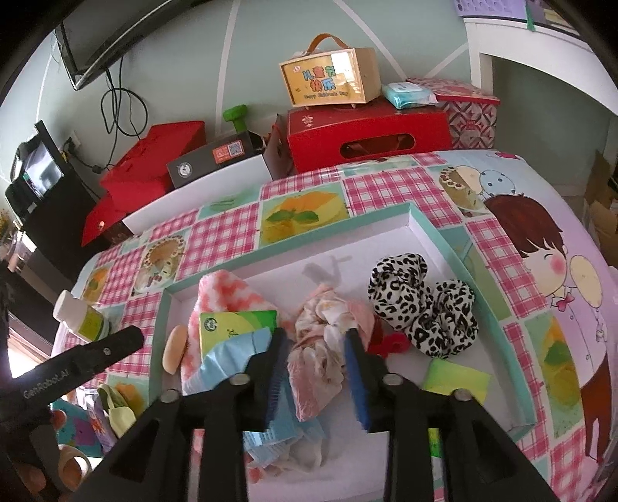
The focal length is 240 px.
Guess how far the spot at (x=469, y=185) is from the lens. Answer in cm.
25.4 centimeters
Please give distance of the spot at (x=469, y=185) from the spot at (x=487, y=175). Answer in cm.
4.5 centimeters
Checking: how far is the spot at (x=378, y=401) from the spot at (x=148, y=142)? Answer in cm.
74.6 centimeters
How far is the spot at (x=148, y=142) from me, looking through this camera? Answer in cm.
46.9 centimeters
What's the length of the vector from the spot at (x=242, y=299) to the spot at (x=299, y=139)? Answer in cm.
33.4 centimeters
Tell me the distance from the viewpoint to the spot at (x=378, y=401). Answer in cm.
7.1 centimeters
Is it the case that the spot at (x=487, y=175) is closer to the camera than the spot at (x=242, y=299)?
nope
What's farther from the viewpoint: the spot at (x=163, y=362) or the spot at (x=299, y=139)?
the spot at (x=299, y=139)
